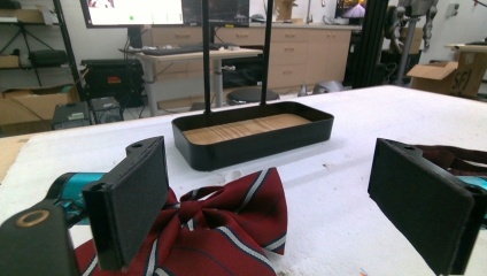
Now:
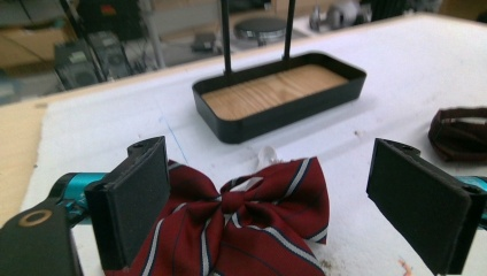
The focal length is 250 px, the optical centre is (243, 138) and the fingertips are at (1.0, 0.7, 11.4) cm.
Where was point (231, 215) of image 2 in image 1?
[187, 221]
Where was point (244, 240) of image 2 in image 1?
[195, 240]
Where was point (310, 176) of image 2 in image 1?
[268, 183]
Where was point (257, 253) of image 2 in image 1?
[206, 249]
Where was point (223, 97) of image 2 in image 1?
[201, 133]
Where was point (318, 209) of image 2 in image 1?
[276, 218]
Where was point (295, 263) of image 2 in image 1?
[246, 262]
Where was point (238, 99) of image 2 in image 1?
[214, 135]
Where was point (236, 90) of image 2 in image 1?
[214, 129]
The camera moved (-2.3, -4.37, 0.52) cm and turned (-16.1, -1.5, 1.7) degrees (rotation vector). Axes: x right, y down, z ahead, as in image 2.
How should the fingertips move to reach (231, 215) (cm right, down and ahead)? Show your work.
Same point in image 1: (187, 221)
Lens distortion: small
With the camera's turn undone = (187, 221) rotated by (16.1, 1.5, -1.7) degrees = (198, 149)
Parallax in y = 149 - 215 = -66 px
Pixels from centre = 149 - 138 = 11 px
Depth = (focal length * move down - pixels from centre * move ahead) / parallax = (250 * (-4.37) - 11 * 0.52) / (-66) = (-1092.5 - 5.72) / (-66) = -1098.22 / (-66) = 16.6 cm
Right of the camera = (x - centre x) * depth / focal length = (231 - 243) * 16.6 / 250 = -0.8 cm
Down from the camera = (y - centre y) * depth / focal length = (215 - 138) * 16.6 / 250 = 5.1 cm
Offset = (right, down, depth) - fingertips = (-0.8, 5.1, 16.6) - (1.0, 0.7, 11.4) = (-1.8, 4.4, 5.2) cm
Between the fingers? no
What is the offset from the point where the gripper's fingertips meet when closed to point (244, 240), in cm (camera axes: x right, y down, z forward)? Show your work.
Same point in image 1: (195, 240)
Lens distortion: small
With the camera's turn undone = (195, 240) rotated by (16.1, 1.5, -1.7) degrees = (207, 166)
Parallax in y = 166 - 240 = -74 px
Pixels from centre = 166 - 138 = 28 px
Depth = (focal length * move down - pixels from centre * move ahead) / parallax = (250 * (-4.37) - 28 * 0.52) / (-74) = (-1092.5 - 14.56) / (-74) = -1107.06 / (-74) = 15.0 cm
Right of the camera = (x - centre x) * depth / focal length = (244 - 243) * 15.0 / 250 = 0.1 cm
Down from the camera = (y - centre y) * depth / focal length = (240 - 138) * 15.0 / 250 = 6.1 cm
Offset = (right, down, depth) - fingertips = (0.1, 6.1, 15.0) - (1.0, 0.7, 11.4) = (-0.9, 5.4, 3.6) cm
Between the fingers? no
